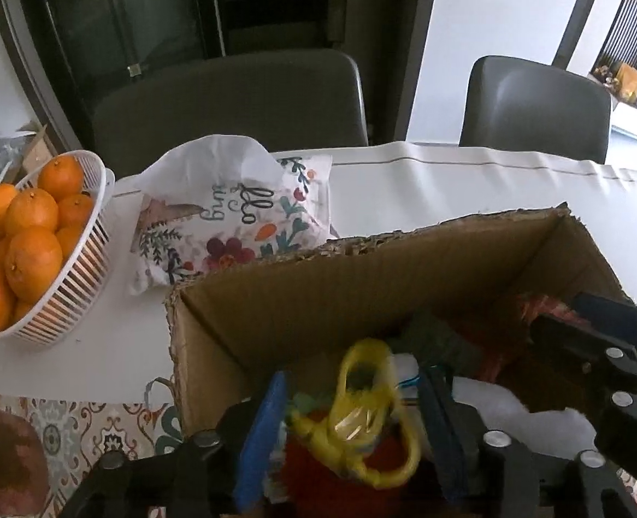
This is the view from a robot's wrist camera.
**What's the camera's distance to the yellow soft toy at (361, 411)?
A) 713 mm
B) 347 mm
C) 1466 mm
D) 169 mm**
D

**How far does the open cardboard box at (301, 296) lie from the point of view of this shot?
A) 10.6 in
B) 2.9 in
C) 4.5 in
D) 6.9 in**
D

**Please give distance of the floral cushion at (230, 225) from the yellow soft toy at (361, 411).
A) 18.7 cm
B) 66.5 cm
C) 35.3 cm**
A

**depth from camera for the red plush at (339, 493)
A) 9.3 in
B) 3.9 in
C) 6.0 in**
C

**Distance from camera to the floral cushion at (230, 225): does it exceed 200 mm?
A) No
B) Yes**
B

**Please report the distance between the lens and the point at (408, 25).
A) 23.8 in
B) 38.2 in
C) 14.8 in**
B

